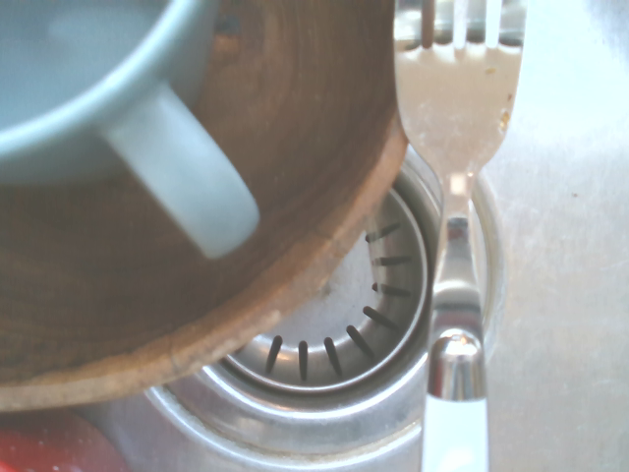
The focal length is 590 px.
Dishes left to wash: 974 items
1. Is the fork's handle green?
No, it's white.
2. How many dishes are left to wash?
There are 974 items left to wash.
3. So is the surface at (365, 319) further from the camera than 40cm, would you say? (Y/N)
N
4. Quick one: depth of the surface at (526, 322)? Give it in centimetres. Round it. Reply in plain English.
Looks like 19cm.
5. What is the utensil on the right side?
It is a metal fork with a white handle.
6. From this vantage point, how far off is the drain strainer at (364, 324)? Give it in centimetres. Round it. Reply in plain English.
Its depth is about 20cm.
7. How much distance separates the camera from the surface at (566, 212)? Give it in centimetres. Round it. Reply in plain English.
Depth: 19cm.
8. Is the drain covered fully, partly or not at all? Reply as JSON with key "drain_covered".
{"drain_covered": "partly"}
